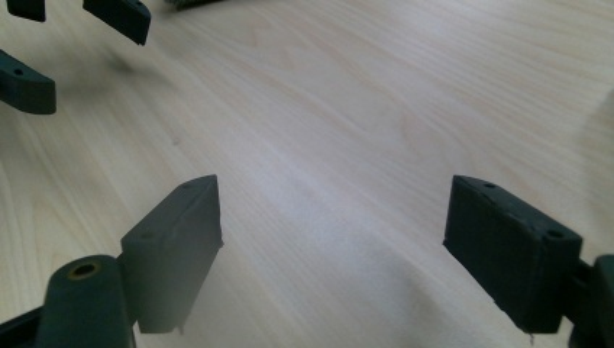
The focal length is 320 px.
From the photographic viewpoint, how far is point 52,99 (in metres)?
0.144

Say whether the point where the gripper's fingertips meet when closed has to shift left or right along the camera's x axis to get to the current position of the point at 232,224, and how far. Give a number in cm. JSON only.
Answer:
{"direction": "left", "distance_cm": 4.5}

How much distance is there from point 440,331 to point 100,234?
6.47 inches

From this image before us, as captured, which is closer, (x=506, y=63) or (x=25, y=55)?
(x=506, y=63)

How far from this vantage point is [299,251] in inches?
5.63

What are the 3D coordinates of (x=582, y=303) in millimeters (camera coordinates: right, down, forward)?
(53, 25, 60)

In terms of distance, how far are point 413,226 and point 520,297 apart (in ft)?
0.244

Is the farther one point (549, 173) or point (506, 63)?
point (506, 63)

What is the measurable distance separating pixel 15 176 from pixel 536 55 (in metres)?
0.324

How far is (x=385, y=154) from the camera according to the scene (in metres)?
0.165

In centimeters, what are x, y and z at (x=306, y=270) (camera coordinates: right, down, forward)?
(0.0, 4.3, 13.8)

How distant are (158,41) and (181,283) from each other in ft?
0.771

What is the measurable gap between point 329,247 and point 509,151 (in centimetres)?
10.3

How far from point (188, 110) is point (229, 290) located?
118 millimetres

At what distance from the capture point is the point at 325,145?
173mm

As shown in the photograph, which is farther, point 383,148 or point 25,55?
point 25,55

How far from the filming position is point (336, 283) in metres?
0.134

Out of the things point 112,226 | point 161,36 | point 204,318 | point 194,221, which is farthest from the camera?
point 161,36

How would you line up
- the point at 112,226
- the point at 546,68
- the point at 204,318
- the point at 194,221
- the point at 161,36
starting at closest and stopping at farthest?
the point at 194,221
the point at 204,318
the point at 112,226
the point at 546,68
the point at 161,36

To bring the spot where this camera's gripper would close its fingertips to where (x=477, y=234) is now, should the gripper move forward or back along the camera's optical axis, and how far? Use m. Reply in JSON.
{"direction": "back", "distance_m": 0.030}

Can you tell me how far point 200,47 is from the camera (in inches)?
9.29

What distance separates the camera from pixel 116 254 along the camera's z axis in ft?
0.492

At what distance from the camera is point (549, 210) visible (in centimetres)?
13.9

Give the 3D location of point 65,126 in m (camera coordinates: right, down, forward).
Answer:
(-0.158, -0.031, 0.205)

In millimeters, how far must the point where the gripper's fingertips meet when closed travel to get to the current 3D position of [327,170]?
53

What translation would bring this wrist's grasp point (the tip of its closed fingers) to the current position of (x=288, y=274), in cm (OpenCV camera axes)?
(-1.7, 3.8, 2.6)

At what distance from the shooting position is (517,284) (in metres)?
0.069
